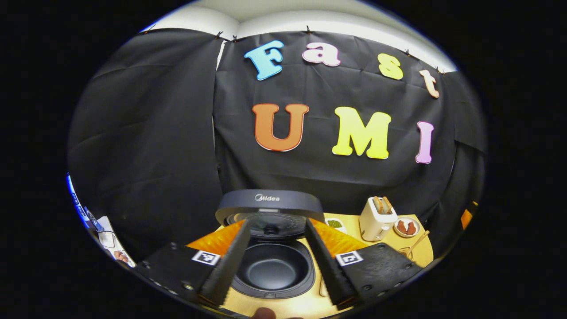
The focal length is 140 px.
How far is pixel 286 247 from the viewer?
1.055 ft

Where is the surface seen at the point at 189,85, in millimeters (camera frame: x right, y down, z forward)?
(-534, -494, 572)

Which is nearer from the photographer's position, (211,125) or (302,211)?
(302,211)

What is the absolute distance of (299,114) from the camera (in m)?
0.703

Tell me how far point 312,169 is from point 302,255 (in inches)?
20.65

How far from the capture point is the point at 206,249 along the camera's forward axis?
7.4cm

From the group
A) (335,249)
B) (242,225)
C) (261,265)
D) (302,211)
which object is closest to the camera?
(335,249)

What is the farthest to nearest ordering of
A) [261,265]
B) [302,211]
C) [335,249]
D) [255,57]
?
[255,57], [261,265], [302,211], [335,249]

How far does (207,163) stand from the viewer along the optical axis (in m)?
0.800

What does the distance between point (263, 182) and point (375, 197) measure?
605 mm

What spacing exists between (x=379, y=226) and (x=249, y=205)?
1.641 feet

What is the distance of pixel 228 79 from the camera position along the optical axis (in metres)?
0.714

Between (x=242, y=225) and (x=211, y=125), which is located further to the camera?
(x=211, y=125)

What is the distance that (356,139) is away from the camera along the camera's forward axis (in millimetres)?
664

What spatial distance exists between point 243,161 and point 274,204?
0.667m

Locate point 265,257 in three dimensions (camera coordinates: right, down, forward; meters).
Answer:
(-0.052, 0.335, 0.333)

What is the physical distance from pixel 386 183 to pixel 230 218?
2.683 feet

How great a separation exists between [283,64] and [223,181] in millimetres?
947

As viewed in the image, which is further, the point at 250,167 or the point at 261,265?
the point at 250,167

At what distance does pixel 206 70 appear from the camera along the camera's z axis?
61.6cm

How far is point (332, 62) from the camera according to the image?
22.47 inches

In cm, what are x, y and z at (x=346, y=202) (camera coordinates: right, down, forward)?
(37.3, 27.6, 72.8)

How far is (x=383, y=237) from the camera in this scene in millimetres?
394
